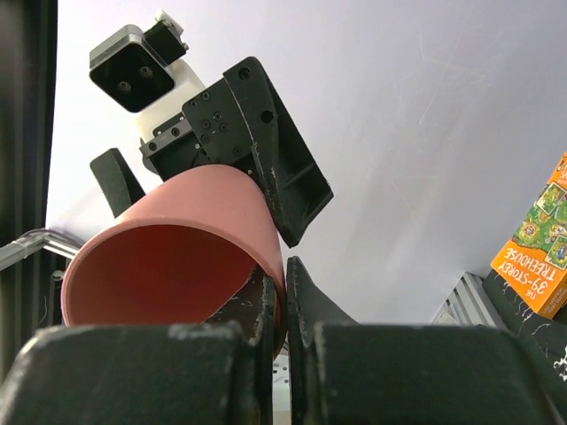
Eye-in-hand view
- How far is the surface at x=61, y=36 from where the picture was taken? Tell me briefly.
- Its depth is about 66.1 centimetres.
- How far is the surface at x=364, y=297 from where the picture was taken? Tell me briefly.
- Its depth is about 75.6 centimetres.
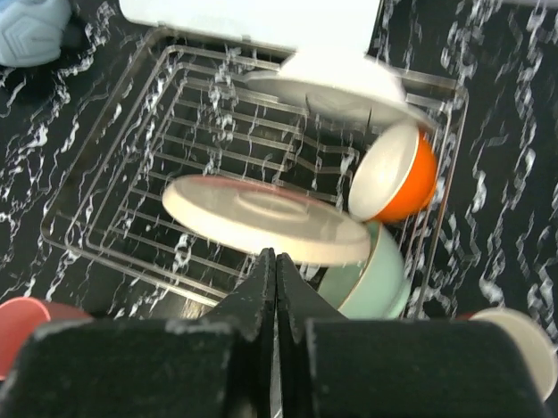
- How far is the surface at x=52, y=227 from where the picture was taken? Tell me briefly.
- Its depth is about 50.1 centimetres.
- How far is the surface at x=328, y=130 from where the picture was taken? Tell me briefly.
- Its depth is about 50.9 centimetres.
